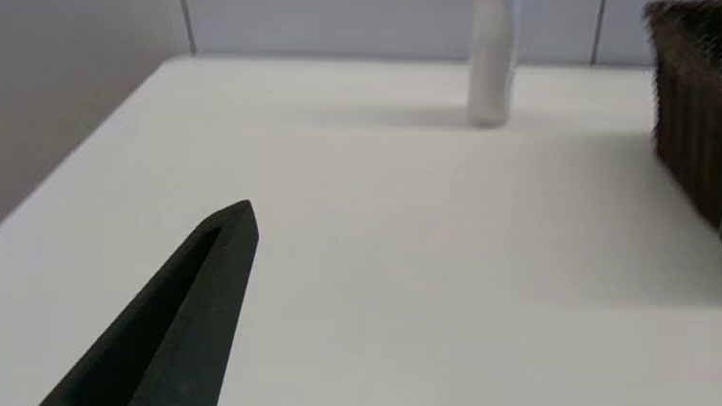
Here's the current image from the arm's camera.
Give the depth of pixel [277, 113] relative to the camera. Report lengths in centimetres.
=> About 54.4 cm from the camera.
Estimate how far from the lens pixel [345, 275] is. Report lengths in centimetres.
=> Around 35.8 cm.
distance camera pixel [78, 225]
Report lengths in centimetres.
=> 41.6 cm from the camera.
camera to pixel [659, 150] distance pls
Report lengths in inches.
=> 17.6 in.
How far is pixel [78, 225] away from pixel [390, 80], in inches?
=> I'd say 12.0 in.
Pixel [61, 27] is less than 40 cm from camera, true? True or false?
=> False.
